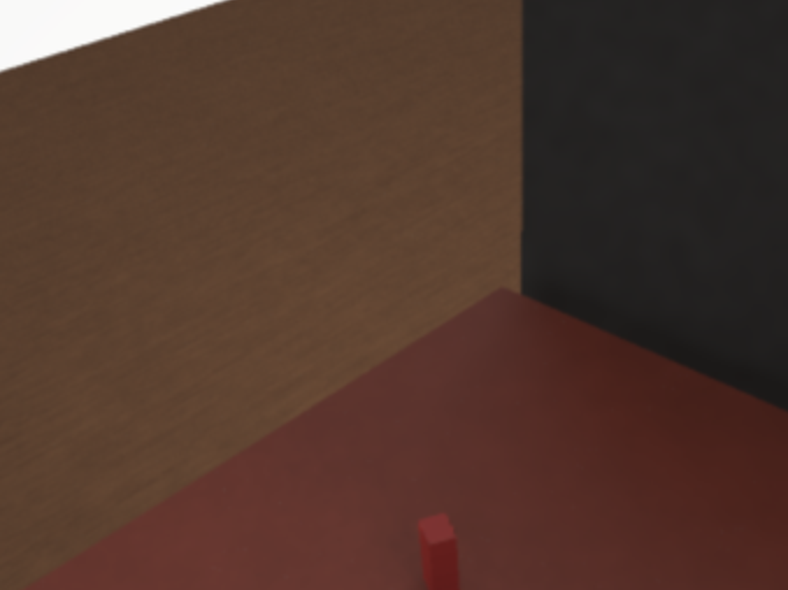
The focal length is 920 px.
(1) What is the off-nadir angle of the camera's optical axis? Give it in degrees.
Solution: 58°.
